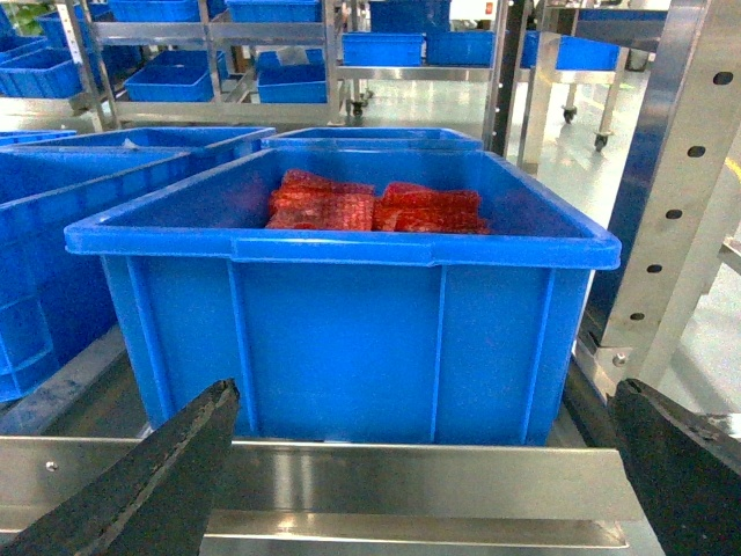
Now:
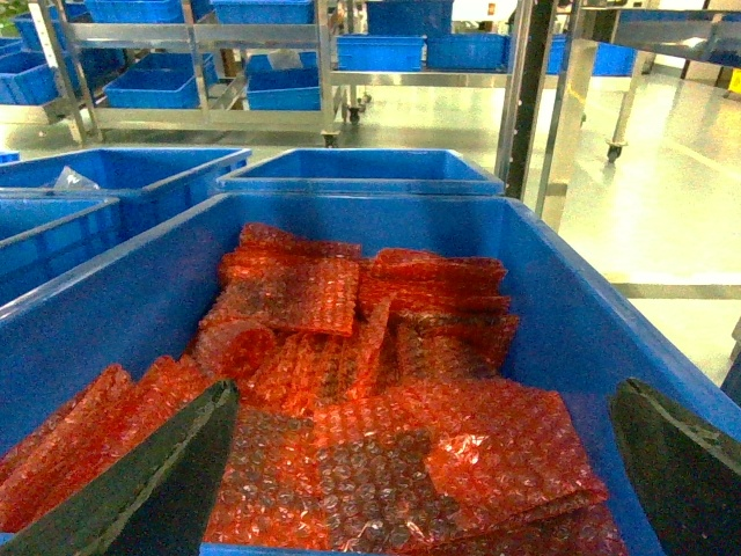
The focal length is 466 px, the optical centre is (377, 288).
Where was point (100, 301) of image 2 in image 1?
[211, 196]
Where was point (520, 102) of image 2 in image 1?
[500, 84]
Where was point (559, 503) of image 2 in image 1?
hidden
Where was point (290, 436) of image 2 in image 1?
hidden
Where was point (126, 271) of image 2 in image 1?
[222, 182]
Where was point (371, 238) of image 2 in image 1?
[381, 181]
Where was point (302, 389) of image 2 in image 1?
hidden
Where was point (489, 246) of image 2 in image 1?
[471, 188]
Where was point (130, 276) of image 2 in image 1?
[223, 186]
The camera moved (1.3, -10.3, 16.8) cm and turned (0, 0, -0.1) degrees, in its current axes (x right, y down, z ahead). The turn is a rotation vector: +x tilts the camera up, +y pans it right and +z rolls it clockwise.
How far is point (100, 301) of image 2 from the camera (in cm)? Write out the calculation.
Same point in image 1: (211, 196)
Lens distortion: small
Without the rotation = (211, 196) rotated by (0, 0, 0.1) degrees = (211, 196)
Shift in x = 211 − 100 = 111 px
Pixels from centre = 211 − 377 = -166 px
Depth = (focal length × move right − pixels from centre × move ahead) ÷ shift = (466 × 1.3 − (-166) × 16.8) ÷ 111 = (605.8 − (-2788.8)) ÷ 111 = 3394.6 ÷ 111 = 30.6 cm
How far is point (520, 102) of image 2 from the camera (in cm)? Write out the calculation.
Same point in image 1: (500, 84)
Lens distortion: small
Without the rotation = (500, 84) rotated by (0, 0, 0.1) degrees = (500, 84)
Shift in x = 500 − 520 = -20 px
Pixels from centre = 500 − 377 = 123 px
Depth = (focal length × move right − pixels from centre × move ahead) ÷ shift = (466 × 1.3 − 123 × 16.8) ÷ (-20) = (605.8 − 2066.4) ÷ (-20) = -1460.6 ÷ (-20) = 73.0 cm
